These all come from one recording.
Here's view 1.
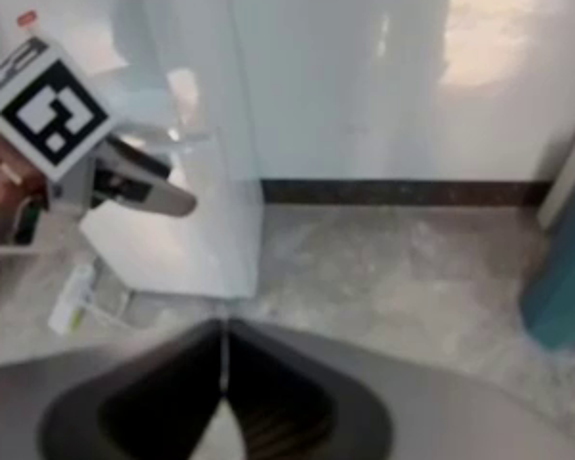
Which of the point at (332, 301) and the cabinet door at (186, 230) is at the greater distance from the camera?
the point at (332, 301)
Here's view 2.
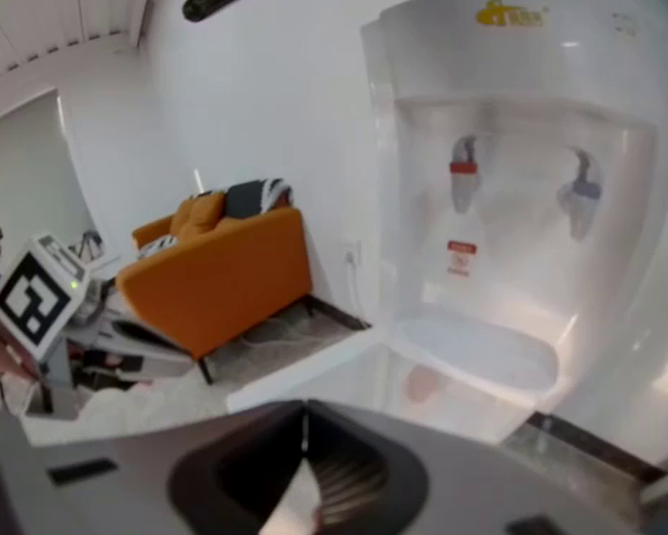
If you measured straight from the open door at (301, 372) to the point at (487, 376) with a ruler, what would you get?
0.269 m
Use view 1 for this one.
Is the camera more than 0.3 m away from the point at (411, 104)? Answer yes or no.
yes
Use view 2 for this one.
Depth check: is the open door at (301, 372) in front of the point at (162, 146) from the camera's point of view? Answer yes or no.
yes
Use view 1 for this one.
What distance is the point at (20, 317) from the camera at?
0.553 m
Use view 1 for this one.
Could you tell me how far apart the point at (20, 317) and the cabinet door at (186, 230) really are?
0.581 m
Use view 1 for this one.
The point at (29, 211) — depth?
0.165 m
